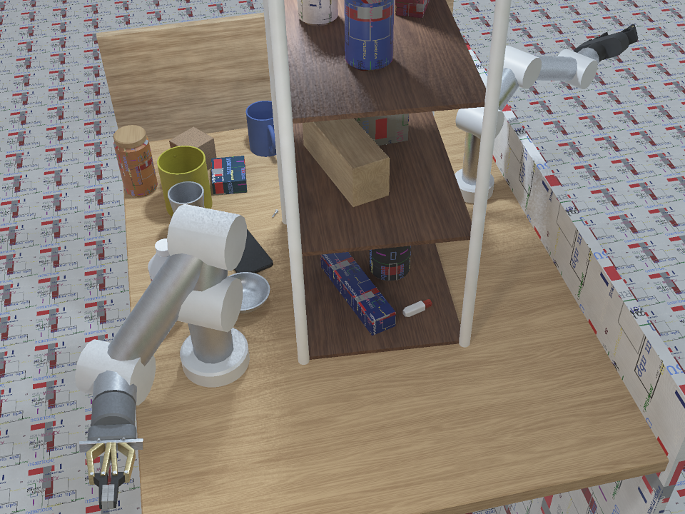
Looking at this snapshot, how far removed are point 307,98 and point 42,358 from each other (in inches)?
70.90

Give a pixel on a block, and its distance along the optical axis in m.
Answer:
(349, 158), 1.313 m

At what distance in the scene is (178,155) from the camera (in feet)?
5.59

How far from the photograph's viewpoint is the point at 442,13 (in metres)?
1.31

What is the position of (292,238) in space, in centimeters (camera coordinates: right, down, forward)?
(-7.2, -2.7, 123.9)

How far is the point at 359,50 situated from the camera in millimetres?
1168

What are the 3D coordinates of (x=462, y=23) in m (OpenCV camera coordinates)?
(0.570, -1.105, 4.113)

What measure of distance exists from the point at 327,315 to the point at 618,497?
1.922ft

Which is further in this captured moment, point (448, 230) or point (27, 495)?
point (27, 495)

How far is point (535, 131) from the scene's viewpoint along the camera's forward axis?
345.7cm

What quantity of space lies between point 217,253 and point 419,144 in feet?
1.37

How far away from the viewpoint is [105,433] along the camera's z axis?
1227 millimetres

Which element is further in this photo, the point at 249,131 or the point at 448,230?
the point at 249,131

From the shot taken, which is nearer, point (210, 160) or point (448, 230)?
point (448, 230)

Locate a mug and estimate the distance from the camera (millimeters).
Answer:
[261,128], 1803 millimeters

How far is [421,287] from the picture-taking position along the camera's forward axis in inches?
60.81

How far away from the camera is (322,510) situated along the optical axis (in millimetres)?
1232

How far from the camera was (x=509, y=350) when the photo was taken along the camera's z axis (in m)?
1.44

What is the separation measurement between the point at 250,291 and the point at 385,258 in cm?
24.9
